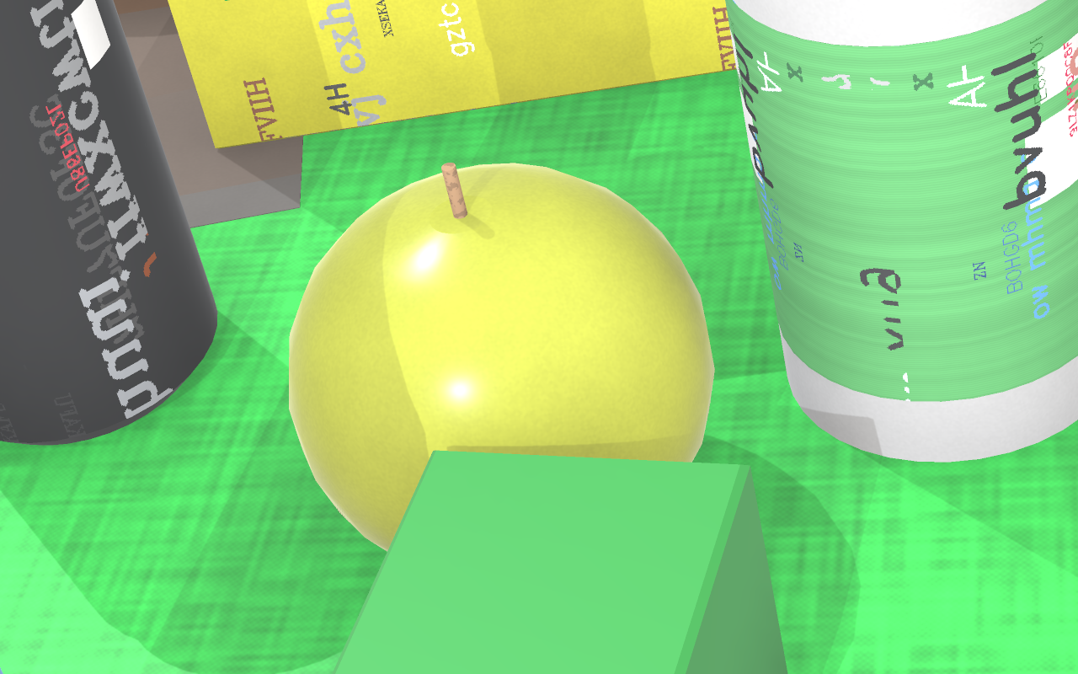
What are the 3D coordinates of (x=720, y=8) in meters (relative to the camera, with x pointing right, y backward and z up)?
(0.042, -0.572, 0.076)

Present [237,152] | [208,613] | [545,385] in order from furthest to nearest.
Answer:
[237,152], [208,613], [545,385]

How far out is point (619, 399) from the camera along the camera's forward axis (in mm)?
419

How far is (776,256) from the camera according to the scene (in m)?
0.461

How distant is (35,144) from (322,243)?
101mm

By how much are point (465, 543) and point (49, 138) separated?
0.447ft

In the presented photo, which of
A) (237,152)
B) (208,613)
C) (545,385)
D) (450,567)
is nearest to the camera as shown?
(450,567)

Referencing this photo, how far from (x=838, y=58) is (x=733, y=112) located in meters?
0.157

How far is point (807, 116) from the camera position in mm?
425

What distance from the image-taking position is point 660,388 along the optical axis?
425 millimetres

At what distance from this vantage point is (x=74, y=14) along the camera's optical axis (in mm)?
469

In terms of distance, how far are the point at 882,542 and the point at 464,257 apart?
95 mm

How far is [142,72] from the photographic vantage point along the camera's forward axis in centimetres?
63.4

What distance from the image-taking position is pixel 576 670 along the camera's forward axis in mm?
363

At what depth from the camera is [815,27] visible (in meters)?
0.411

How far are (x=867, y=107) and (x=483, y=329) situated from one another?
0.245ft

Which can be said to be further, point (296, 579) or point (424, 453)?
point (296, 579)

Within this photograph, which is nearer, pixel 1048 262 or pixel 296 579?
pixel 1048 262

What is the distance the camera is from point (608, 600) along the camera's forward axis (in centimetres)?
37.3

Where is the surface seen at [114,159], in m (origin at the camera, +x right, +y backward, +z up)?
(-0.083, -0.486, 0.035)

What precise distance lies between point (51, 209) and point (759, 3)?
0.148m

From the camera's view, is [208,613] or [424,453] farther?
[208,613]

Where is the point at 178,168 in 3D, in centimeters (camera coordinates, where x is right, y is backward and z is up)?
(-8.7, -59.5, 4.1)
